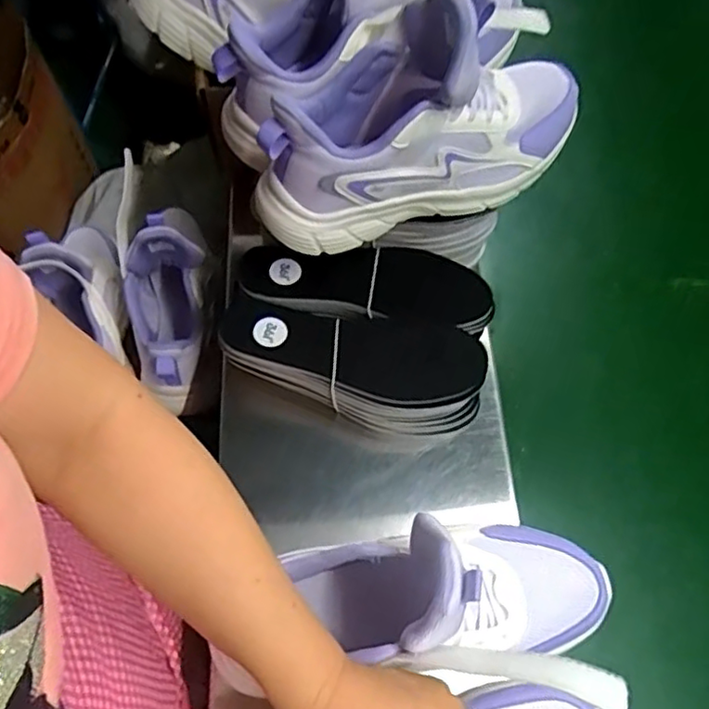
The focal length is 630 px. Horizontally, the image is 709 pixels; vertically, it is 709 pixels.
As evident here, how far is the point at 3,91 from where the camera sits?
1499 mm

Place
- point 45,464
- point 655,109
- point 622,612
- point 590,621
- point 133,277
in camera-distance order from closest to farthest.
point 45,464 < point 590,621 < point 622,612 < point 133,277 < point 655,109

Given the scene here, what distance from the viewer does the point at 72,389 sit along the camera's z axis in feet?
0.943

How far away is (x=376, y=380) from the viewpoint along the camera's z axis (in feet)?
1.649

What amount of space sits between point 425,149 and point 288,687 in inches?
14.56

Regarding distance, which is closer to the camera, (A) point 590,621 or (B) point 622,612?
(A) point 590,621

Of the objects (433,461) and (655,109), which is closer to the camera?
(433,461)

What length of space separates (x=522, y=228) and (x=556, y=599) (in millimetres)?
374

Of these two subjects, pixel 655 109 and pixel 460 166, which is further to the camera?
pixel 655 109

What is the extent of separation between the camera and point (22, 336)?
9.90 inches

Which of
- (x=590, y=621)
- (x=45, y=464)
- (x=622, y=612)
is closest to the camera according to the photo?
(x=45, y=464)

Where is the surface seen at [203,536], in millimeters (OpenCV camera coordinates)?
(-75, 91, 305)

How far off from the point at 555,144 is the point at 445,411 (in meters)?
0.239

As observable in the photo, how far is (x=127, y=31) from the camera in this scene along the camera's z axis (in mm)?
1913

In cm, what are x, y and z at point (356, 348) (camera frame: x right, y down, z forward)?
(0.1, -0.4, 52.4)

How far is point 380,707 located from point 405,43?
1.442ft

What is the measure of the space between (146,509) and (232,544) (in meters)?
0.046

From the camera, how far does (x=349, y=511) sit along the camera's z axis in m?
0.500

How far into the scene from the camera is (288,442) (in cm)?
55.4

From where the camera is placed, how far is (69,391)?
0.939ft

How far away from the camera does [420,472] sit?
51.9cm

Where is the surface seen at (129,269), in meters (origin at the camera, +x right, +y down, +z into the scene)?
(-0.235, -0.087, 0.659)

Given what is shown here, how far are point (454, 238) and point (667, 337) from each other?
9.43 inches
